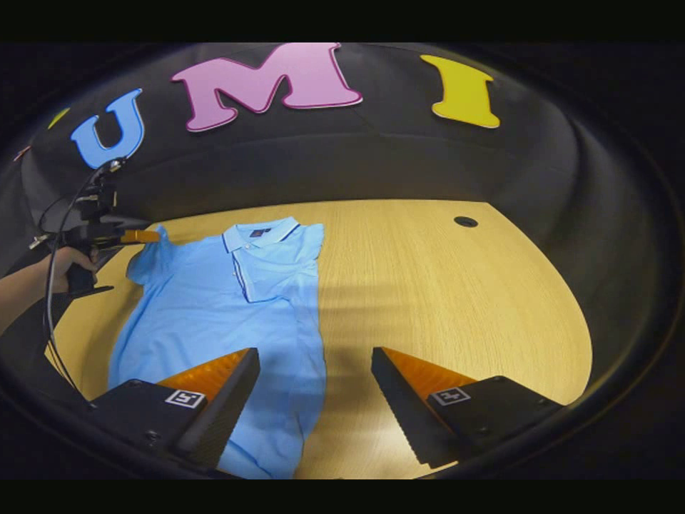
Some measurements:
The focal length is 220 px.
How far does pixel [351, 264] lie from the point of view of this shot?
about 35.9 cm
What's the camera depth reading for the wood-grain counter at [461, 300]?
about 27.7 cm
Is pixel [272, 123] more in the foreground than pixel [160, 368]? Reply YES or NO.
NO
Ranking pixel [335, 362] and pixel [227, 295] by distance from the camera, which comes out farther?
pixel [227, 295]
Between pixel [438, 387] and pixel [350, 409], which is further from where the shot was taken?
pixel [350, 409]
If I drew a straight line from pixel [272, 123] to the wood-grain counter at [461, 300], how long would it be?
about 51.8 cm
